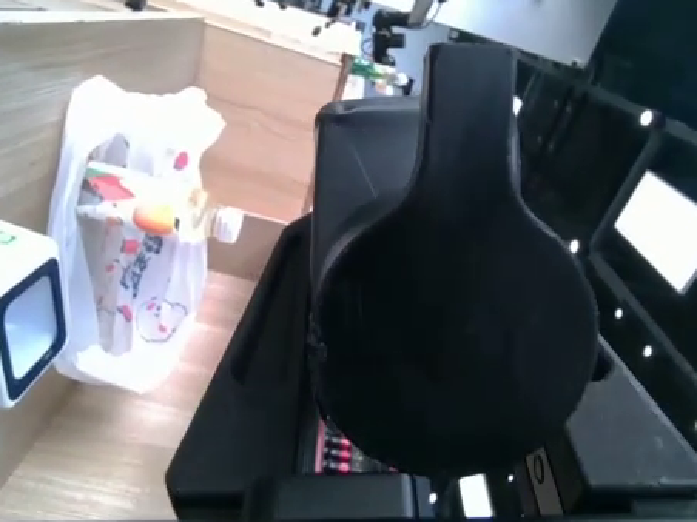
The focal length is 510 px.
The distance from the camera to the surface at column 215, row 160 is 94.9 cm.
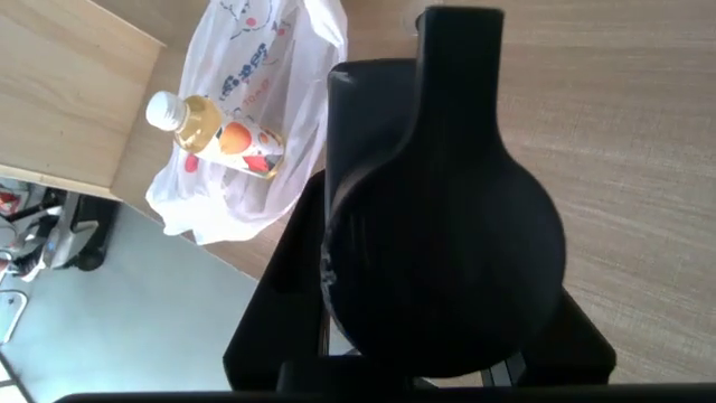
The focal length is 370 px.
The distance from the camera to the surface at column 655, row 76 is 32.2 cm.
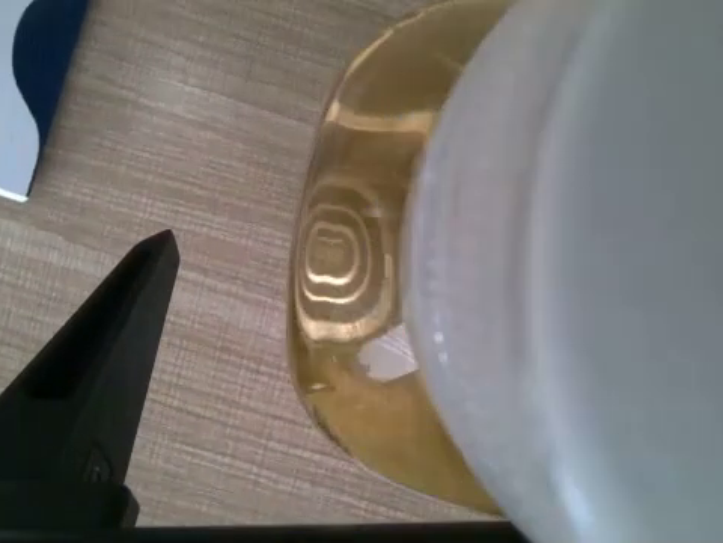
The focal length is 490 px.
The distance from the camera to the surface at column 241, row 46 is 18.8 cm.
